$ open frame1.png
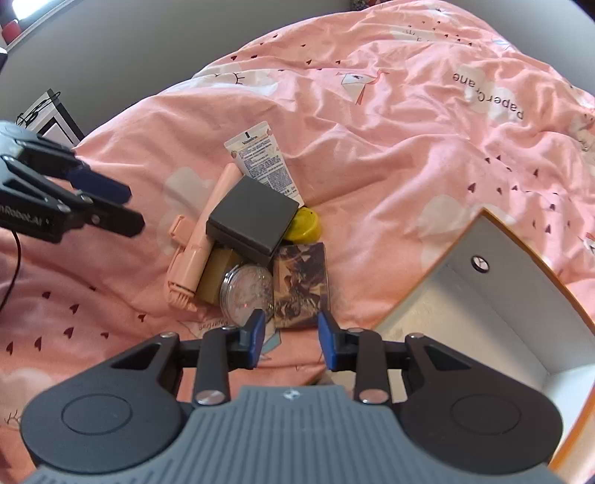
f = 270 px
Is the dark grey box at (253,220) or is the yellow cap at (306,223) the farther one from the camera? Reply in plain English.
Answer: The yellow cap.
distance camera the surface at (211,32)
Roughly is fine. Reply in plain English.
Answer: Estimated at 1.09 m.
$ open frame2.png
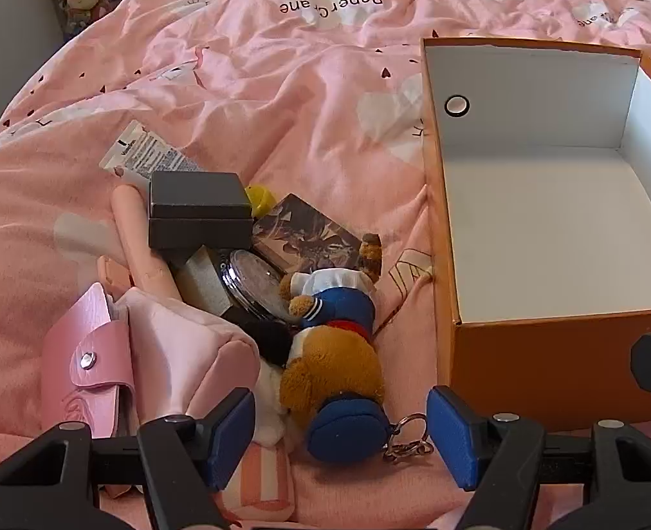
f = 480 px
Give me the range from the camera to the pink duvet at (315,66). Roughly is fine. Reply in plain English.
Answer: I'd say 0.52 m.
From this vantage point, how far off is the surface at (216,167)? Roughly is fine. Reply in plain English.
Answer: The surface at (216,167) sits about 0.43 m away.
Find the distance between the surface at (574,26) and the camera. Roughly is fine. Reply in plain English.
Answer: The camera is 0.65 m from the surface at (574,26).
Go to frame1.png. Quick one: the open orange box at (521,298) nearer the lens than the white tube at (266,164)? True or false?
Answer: true
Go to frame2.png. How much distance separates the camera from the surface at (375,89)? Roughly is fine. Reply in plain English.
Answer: About 0.48 m.
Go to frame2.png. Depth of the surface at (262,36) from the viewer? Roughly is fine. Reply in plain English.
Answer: Roughly 0.64 m from the viewpoint.
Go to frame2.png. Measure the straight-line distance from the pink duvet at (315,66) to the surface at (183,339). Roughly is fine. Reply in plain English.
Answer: About 0.41 m.
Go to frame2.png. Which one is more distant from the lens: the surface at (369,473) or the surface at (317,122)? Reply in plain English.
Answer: That's the surface at (317,122).
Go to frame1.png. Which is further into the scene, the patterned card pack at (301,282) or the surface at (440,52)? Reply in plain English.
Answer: I'd go with the surface at (440,52).
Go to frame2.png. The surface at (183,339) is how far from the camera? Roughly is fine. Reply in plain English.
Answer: Looks like 0.22 m.
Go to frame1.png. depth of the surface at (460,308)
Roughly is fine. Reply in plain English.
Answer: I'd say 0.27 m.
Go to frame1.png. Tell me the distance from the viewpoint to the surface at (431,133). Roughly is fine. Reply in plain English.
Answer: I'd say 0.36 m.
